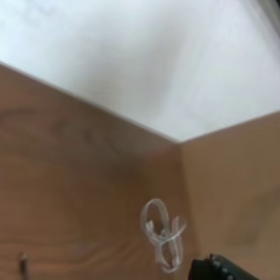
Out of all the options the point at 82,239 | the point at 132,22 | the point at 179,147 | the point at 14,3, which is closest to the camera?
the point at 14,3

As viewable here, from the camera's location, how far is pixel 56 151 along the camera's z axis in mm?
617

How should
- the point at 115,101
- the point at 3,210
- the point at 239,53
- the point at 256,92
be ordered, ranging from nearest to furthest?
the point at 3,210
the point at 239,53
the point at 115,101
the point at 256,92

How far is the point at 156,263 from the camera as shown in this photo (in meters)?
0.807

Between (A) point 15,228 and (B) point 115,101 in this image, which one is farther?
(B) point 115,101

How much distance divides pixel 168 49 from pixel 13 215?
38.7cm

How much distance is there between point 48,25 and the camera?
19.69 inches

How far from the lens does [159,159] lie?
976mm

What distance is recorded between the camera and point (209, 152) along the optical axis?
107.4cm

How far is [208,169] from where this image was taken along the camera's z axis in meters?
1.065

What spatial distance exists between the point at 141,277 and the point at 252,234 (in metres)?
0.371

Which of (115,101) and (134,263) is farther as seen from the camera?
(115,101)

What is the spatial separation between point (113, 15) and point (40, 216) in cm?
33.5

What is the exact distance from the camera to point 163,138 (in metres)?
1.037

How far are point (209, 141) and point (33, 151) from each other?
25.38 inches

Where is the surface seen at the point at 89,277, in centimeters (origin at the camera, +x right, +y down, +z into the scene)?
(-9.1, 24.8, 59.9)

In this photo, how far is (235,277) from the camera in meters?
0.082

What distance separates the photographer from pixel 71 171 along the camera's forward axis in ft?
2.100

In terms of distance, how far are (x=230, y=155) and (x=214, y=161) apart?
48 millimetres

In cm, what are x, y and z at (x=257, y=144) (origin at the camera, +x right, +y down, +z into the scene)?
(31.6, 1.3, 101.1)

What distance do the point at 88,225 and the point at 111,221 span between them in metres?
0.076

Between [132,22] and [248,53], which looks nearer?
[132,22]

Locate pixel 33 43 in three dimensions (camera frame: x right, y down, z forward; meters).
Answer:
(-0.170, -0.155, 0.532)
